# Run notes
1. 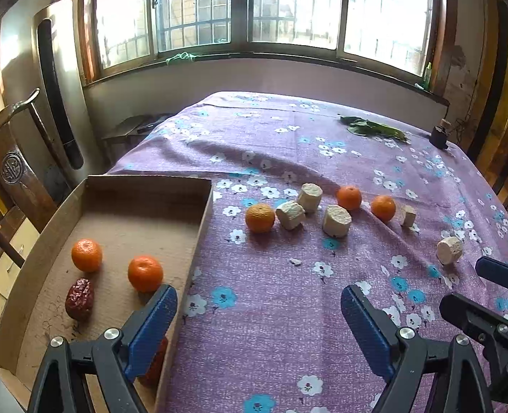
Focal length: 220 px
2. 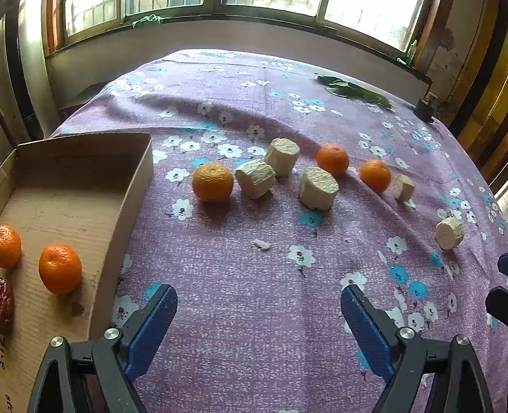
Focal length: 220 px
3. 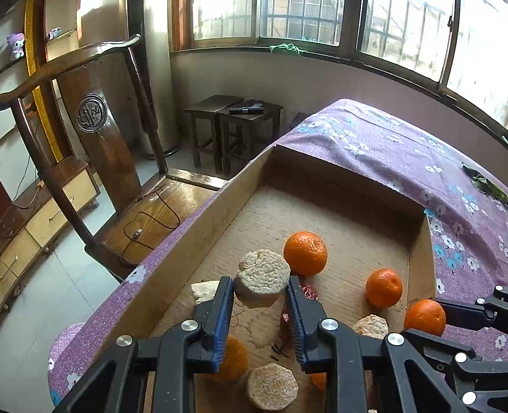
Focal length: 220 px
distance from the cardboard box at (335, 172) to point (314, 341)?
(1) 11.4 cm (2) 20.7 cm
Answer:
(2)
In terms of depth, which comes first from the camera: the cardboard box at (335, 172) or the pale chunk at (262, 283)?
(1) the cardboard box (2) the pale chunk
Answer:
(2)
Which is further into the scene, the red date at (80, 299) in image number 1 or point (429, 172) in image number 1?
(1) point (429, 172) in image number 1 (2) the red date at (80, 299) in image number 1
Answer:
(1)
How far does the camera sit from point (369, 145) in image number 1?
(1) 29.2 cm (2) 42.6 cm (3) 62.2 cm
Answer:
(2)
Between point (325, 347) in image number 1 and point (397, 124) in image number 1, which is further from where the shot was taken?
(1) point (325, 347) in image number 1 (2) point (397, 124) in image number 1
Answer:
(2)
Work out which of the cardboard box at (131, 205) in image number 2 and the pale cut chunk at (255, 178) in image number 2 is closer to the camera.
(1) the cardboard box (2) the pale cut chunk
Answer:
(1)
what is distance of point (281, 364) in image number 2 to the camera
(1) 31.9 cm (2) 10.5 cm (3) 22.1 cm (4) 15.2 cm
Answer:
(2)
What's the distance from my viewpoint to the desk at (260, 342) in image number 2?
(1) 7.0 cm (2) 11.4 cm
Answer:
(2)
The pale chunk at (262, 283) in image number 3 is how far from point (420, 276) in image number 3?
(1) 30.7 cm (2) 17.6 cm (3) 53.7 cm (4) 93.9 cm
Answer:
(2)
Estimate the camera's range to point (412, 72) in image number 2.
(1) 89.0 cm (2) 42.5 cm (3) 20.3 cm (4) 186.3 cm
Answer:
(1)
